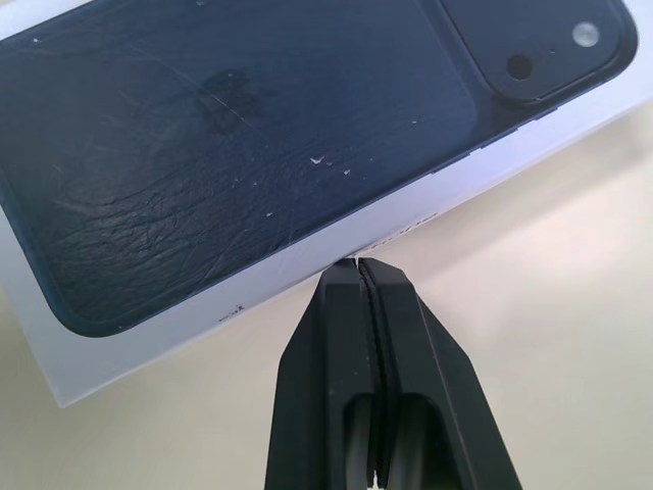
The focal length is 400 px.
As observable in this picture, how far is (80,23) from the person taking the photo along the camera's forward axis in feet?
0.340

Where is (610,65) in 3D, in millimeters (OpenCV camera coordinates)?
(75, -47, 103)

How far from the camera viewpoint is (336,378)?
0.199 ft

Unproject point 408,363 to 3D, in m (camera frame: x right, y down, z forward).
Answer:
(0.014, 0.019, 0.063)

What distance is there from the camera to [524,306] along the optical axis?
0.431ft

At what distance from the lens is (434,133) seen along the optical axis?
98 mm

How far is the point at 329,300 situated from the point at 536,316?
0.089 m

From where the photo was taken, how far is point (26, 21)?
107mm

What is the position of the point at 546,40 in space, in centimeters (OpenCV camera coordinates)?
(5.7, -5.2, 10.1)

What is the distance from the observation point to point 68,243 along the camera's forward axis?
9.5cm

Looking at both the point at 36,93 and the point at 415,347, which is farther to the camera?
the point at 36,93

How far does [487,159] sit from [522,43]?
32mm

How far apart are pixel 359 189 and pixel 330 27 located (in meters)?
0.043

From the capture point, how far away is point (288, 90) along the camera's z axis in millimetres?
99

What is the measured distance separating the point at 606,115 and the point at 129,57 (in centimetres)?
12.3

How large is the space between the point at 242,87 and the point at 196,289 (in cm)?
5.1

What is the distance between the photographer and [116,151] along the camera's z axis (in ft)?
0.322

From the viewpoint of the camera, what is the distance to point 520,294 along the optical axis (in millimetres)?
132

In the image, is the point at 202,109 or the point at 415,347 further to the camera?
the point at 202,109

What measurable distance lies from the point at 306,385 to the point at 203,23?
0.302ft
